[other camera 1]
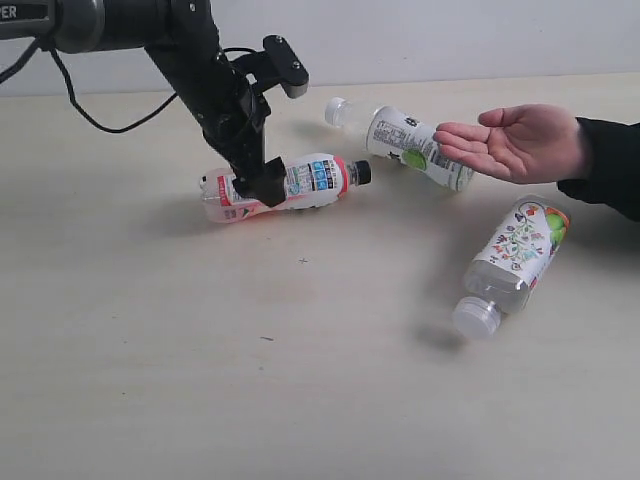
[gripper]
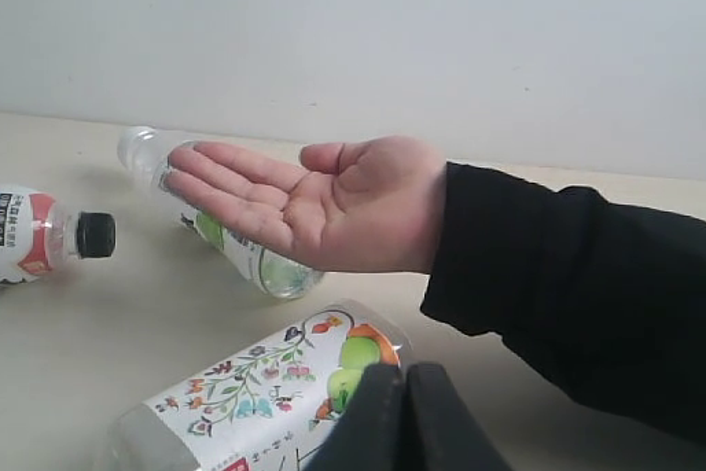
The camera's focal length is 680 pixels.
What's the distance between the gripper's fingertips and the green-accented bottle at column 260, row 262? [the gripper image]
30.9 centimeters

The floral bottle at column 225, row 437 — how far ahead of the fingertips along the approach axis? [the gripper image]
10.7 centimeters

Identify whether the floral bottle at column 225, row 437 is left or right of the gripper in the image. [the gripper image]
Left

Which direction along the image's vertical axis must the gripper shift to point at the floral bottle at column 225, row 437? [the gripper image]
Down

